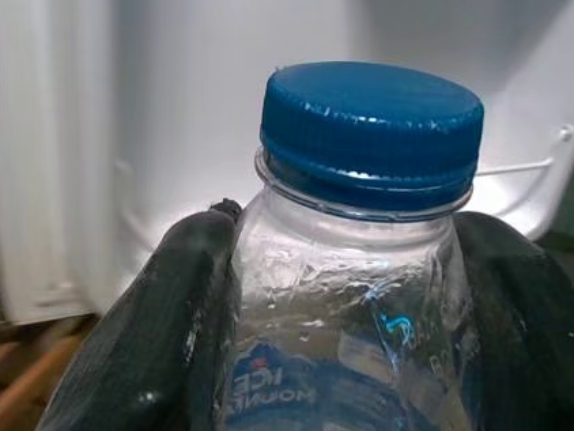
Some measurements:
camera depth of point 102,68: 25 centimeters
camera depth of point 509,4: 35 centimeters
camera depth of point 438,239: 8 centimeters
camera depth of point 392,237: 8 centimeters
camera depth of point 419,328: 8 centimeters
camera depth of point 399,254: 8 centimeters
point 199,30 distance from viewpoint: 28 centimeters
